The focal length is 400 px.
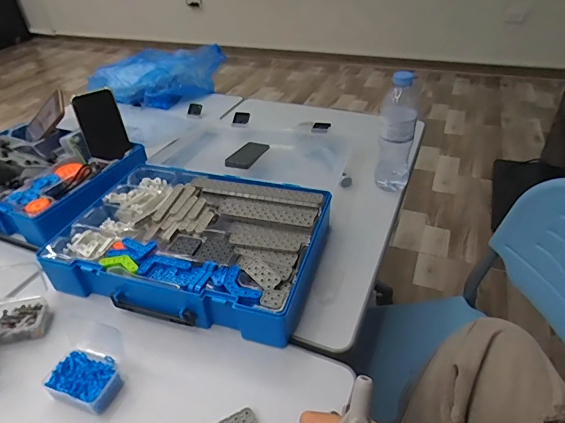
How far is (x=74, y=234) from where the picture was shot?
58.7 cm

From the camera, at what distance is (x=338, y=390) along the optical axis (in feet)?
1.476

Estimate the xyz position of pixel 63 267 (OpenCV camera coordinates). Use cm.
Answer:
(-29.1, 7.5, 53.7)

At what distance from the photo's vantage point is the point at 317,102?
2.611 meters

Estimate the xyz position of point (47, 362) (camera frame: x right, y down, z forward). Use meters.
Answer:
(-0.286, 0.184, 0.491)

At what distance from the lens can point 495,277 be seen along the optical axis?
1.225 m

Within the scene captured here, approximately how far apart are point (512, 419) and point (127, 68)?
1148mm

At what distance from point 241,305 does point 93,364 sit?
18.0 centimetres

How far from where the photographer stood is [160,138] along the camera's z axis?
1.027 meters

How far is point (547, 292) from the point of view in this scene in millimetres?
696

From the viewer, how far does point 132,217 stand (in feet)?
2.126

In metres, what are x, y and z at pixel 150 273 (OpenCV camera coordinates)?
(-0.172, 0.080, 0.524)

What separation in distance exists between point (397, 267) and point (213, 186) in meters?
0.957

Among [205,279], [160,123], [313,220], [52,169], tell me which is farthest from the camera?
[160,123]

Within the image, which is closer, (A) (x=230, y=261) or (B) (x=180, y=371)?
(B) (x=180, y=371)

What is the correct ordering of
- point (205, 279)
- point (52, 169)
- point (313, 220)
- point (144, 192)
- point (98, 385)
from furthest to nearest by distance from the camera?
point (52, 169)
point (144, 192)
point (313, 220)
point (205, 279)
point (98, 385)

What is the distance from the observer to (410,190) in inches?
70.57

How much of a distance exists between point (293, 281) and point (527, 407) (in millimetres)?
315

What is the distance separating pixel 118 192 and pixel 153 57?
0.753m

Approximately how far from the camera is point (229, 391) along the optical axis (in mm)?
456

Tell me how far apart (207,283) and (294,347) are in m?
0.134

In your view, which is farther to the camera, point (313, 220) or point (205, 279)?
point (313, 220)

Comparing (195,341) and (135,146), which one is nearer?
(195,341)
